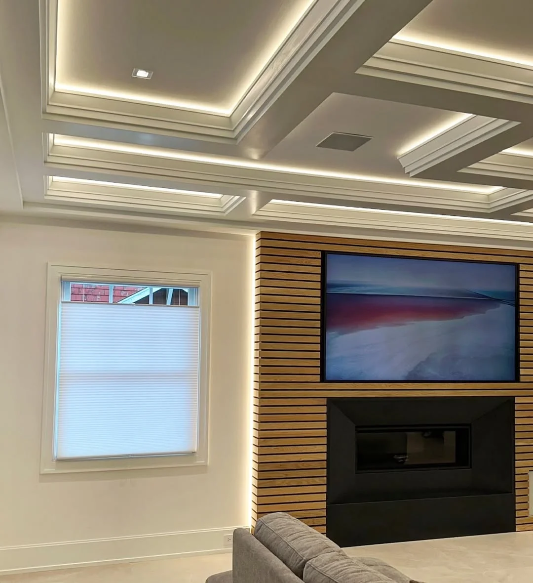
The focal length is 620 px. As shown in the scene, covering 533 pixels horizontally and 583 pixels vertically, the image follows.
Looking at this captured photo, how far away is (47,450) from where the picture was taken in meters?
4.44

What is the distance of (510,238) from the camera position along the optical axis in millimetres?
5328

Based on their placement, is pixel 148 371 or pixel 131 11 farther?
pixel 148 371

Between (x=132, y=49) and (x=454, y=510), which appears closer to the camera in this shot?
(x=132, y=49)

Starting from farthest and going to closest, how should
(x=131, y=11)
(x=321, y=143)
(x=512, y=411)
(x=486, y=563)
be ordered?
(x=512, y=411) > (x=486, y=563) > (x=321, y=143) > (x=131, y=11)

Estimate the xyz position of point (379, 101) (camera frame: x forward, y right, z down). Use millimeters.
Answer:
(2744, 499, -836)

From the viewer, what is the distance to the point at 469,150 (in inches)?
121

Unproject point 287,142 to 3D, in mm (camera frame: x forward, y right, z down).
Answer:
(3287, 111, -788)

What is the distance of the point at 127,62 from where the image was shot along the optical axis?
242cm

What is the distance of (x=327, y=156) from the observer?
139 inches

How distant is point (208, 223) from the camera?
15.1ft

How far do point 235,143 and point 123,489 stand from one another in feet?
9.40

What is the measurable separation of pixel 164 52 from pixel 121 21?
0.78ft

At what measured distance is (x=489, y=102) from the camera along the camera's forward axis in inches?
96.2

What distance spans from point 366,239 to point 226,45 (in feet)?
10.5

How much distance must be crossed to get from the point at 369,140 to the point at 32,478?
10.7 ft

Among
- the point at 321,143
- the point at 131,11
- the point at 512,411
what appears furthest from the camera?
the point at 512,411

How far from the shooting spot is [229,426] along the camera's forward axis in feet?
16.3

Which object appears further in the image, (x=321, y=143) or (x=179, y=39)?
(x=321, y=143)

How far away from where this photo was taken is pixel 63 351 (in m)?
4.54

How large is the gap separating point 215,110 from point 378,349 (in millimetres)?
2957

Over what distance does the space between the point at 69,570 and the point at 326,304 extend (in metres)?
2.74

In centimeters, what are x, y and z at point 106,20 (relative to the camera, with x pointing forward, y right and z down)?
(213, -55, -92)
